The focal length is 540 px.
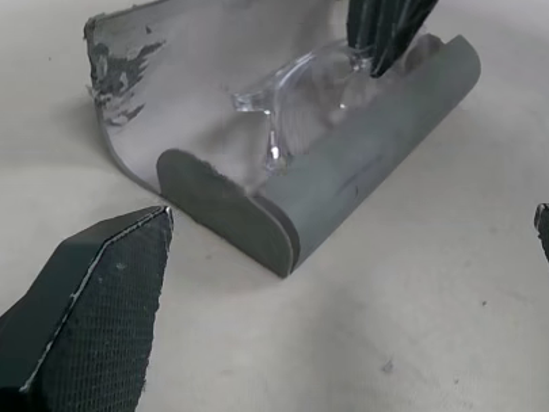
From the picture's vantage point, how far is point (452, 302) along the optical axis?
16.6 centimetres

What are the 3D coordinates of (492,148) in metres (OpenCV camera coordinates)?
(0.096, -0.025, 0.228)

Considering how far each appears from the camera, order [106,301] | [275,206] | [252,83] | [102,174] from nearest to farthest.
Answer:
[106,301] < [275,206] < [102,174] < [252,83]

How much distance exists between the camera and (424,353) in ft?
0.496

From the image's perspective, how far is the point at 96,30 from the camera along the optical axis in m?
0.164

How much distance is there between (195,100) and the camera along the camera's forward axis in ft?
0.677

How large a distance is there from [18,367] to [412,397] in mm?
109

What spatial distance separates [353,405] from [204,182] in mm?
76

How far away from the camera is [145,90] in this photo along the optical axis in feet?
0.622

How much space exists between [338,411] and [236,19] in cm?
14.9

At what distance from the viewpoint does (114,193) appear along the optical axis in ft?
0.588

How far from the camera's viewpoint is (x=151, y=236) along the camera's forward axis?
95 mm

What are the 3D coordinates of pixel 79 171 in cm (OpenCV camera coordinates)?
(-6.6, -1.2, 18.4)

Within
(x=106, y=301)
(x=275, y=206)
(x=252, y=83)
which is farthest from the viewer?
(x=252, y=83)

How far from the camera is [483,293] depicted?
0.170 m

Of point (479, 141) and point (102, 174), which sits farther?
point (479, 141)

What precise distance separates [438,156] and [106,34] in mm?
135

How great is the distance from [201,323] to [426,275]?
2.90 inches

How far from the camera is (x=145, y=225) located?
0.304 feet

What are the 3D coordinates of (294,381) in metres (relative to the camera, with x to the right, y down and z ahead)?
(0.005, 0.045, 0.140)

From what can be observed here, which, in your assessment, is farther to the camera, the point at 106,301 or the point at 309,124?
the point at 309,124

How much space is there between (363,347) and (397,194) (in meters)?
0.069

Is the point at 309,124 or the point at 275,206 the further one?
the point at 309,124
